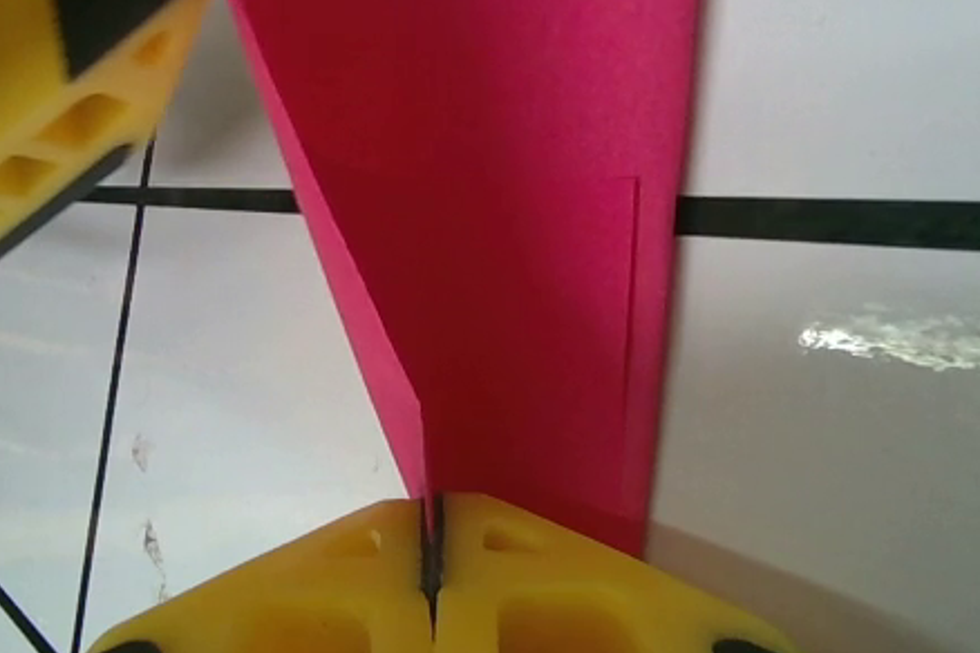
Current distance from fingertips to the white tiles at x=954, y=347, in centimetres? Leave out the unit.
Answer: 5.3
